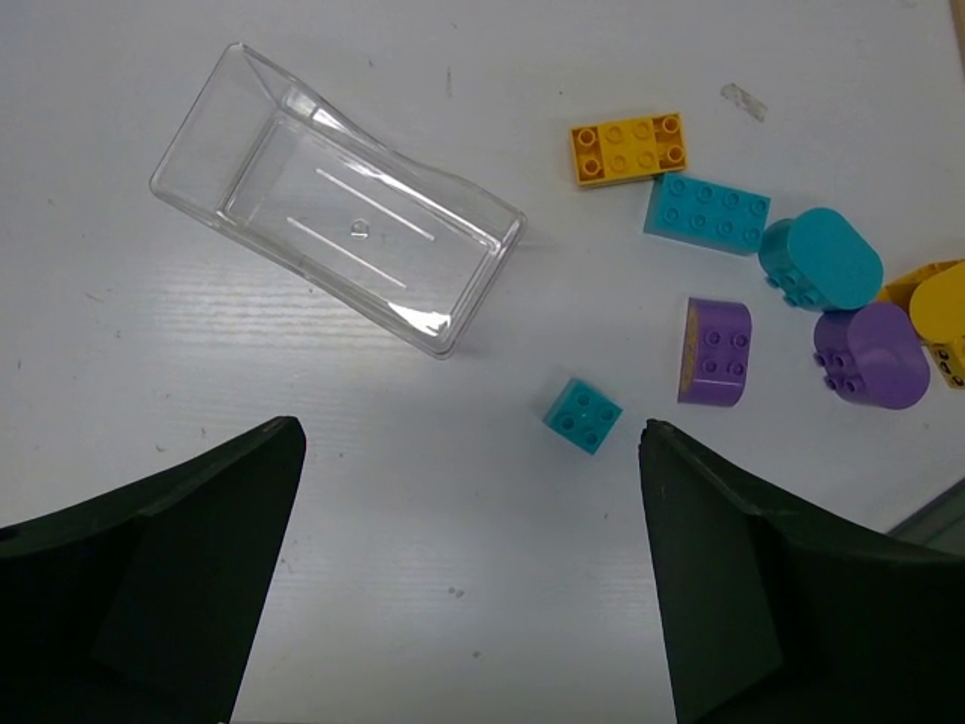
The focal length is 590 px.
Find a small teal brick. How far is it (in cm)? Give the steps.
Pixel: (581, 414)
Edges: (558, 399), (608, 432)
Apparent size = √((608 − 558)² + (432 − 399)²) = 60 px
Actual size ≈ 3.4 cm
Distance from the camera = focal length × actual size ÷ apparent size = 590 × 3.4 ÷ 60 = 33.4 cm
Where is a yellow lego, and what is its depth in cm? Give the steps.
Pixel: (631, 150)
Edges: (572, 158), (683, 141)
Apparent size = √((683 − 572)² + (158 − 141)²) = 112 px
Actual size ≈ 6.4 cm
Distance from the camera = focal length × actual size ÷ apparent size = 590 × 6.4 ÷ 112 = 33.7 cm
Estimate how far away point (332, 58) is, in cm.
33.0
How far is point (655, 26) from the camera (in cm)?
34.1
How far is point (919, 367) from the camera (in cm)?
32.9
